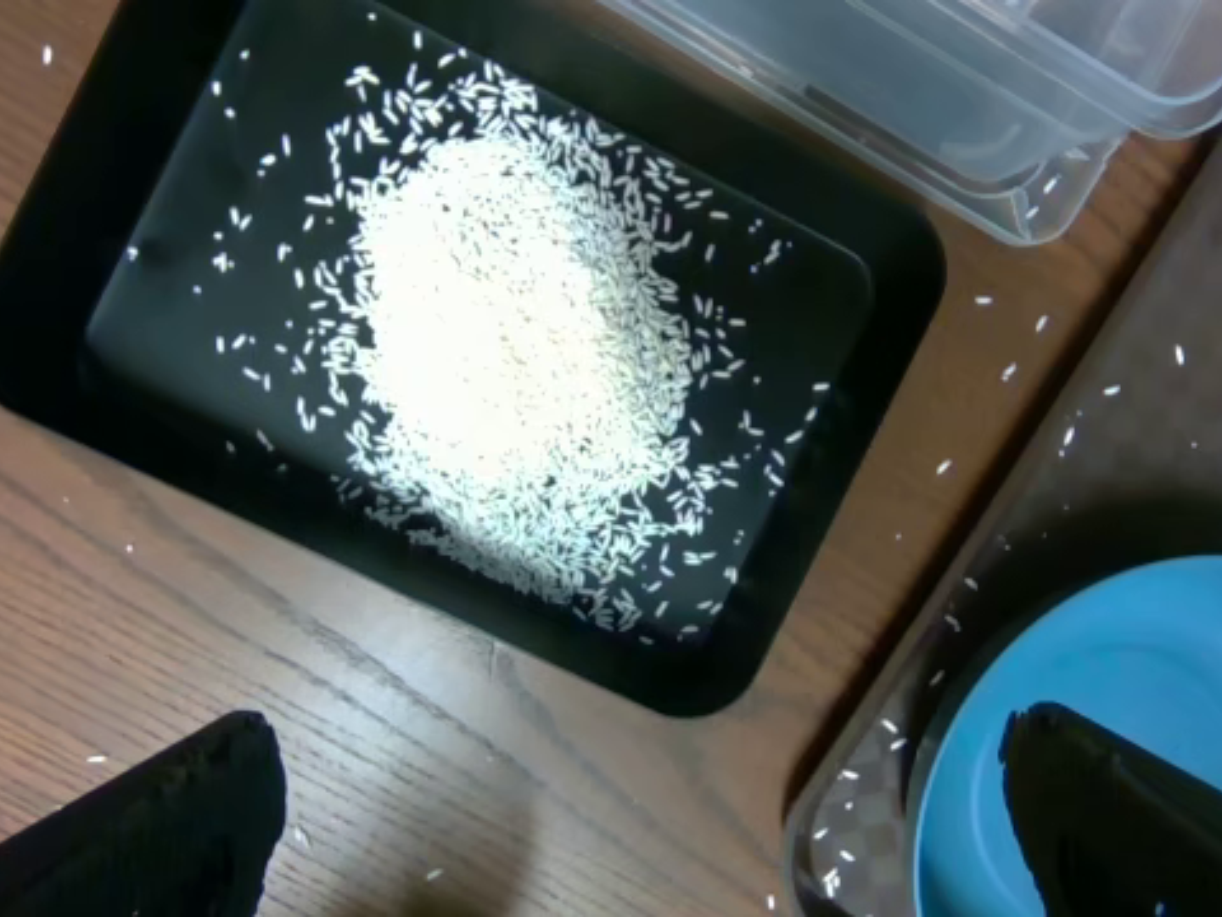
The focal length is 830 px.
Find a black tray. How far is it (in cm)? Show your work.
Pixel: (90, 345)
Edges: (69, 111), (851, 476)
Size in the image = √((851 - 69)² + (476 - 111)²) = 863 px
Real size ≈ 27.9 cm
Distance from the camera = focal length · real size / size in the image = 830 · 27.9 / 863 = 26.8 cm
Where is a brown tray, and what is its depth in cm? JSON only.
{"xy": [1205, 467], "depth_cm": 31.9}
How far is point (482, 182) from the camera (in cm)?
29.5
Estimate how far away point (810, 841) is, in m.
0.314
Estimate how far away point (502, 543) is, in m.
0.301
